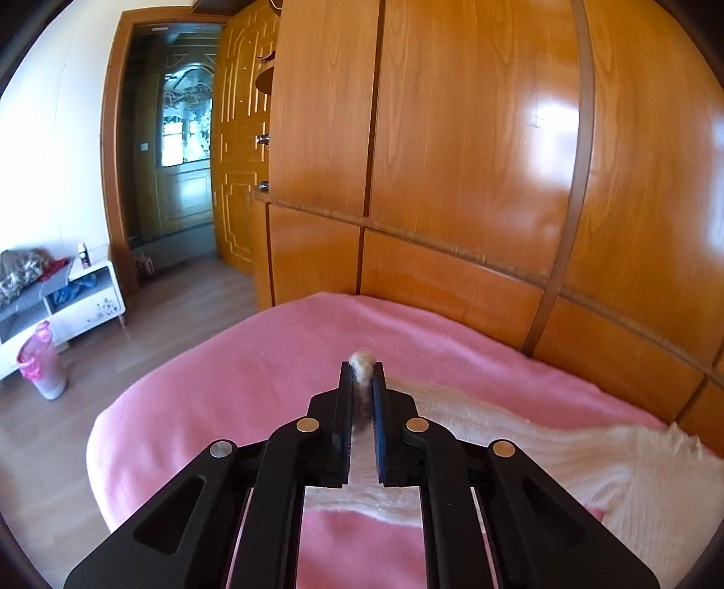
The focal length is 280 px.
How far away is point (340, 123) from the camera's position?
50.4 cm

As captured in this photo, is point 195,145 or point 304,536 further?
point 195,145

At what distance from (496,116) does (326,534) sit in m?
0.560

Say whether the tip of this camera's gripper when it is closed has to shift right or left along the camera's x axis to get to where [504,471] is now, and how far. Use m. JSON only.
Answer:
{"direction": "right", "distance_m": 0.036}

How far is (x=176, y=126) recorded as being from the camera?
92.71 inches

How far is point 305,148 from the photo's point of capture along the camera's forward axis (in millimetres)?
587

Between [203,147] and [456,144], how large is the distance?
12.056 ft

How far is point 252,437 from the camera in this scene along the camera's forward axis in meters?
0.257

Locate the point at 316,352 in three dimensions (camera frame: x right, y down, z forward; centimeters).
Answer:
(-6.6, 7.2, 38.4)

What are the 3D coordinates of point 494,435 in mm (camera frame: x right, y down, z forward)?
(138, 141, 247)

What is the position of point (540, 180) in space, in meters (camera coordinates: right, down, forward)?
(0.261, -0.178, 0.323)

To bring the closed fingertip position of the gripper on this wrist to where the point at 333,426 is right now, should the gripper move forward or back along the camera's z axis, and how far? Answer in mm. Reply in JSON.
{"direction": "back", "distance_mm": 50}

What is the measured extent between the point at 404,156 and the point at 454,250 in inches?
7.57

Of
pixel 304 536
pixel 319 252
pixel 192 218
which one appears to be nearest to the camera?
pixel 304 536

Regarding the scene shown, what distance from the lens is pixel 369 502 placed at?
7.67 inches

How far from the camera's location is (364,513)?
19.9 cm

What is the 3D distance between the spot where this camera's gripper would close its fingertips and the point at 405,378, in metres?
0.238

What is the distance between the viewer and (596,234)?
292mm

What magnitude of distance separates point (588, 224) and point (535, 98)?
0.204 m

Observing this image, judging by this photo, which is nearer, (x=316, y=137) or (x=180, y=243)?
(x=316, y=137)

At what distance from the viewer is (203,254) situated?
2345 millimetres

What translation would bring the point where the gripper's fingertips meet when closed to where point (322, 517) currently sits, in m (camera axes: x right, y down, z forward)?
(-0.037, 0.160, 0.064)

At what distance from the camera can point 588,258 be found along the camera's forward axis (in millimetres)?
311

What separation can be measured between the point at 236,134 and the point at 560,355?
1.881 m

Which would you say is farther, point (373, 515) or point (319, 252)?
point (319, 252)

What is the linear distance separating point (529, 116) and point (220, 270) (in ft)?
7.318

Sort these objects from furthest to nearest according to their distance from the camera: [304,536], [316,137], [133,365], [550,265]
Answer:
[133,365], [316,137], [550,265], [304,536]
